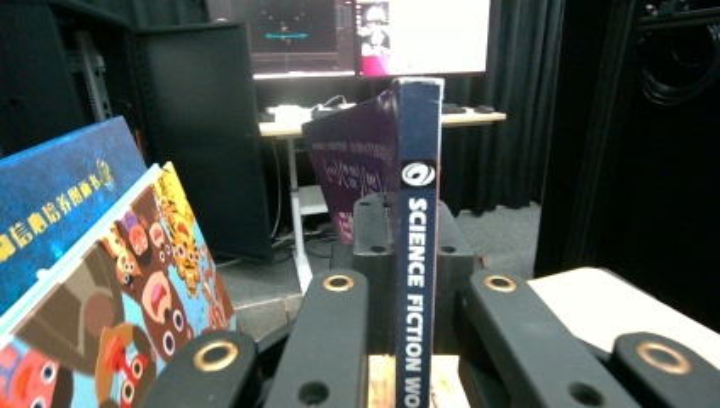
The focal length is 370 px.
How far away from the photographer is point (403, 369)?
7.4 cm

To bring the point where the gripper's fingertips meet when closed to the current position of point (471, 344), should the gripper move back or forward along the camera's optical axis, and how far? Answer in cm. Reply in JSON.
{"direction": "back", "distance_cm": 3.7}

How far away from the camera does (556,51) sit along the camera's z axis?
229.2cm

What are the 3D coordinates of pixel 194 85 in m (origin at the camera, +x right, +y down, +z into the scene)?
(-0.681, -0.487, 1.499)

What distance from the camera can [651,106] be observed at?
1.256 m

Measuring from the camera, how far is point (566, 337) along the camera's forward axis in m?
0.058

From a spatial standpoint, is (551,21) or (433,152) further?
(551,21)

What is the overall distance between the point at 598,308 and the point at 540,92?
221.9 centimetres

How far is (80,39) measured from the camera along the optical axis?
57.53 inches

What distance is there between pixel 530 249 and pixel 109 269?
85.96 inches

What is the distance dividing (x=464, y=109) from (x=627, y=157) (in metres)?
0.633

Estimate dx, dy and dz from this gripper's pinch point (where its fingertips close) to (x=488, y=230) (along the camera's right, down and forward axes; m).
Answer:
(0.777, 0.148, 2.170)

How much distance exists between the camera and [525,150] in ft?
8.048

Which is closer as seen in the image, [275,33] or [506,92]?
[275,33]

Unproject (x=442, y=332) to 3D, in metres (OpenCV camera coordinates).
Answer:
(0.018, 0.028, 0.083)

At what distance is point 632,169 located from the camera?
1.343m

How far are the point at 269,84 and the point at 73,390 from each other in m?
1.732

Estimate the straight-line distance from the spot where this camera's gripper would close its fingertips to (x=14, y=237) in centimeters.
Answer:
12.2

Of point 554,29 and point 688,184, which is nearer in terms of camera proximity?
point 688,184

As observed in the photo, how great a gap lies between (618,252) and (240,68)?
5.349ft

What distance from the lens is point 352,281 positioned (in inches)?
2.86

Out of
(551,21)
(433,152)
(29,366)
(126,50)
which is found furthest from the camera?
(551,21)

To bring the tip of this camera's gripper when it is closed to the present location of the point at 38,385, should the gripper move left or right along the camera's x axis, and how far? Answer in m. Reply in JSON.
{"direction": "left", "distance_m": 0.099}

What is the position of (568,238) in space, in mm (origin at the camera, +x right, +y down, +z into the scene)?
(831, 135, 1474)

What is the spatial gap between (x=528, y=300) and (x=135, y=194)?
0.195 meters

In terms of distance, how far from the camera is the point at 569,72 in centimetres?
124.7

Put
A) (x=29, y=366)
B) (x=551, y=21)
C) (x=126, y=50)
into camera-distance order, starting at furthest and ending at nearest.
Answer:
1. (x=551, y=21)
2. (x=126, y=50)
3. (x=29, y=366)
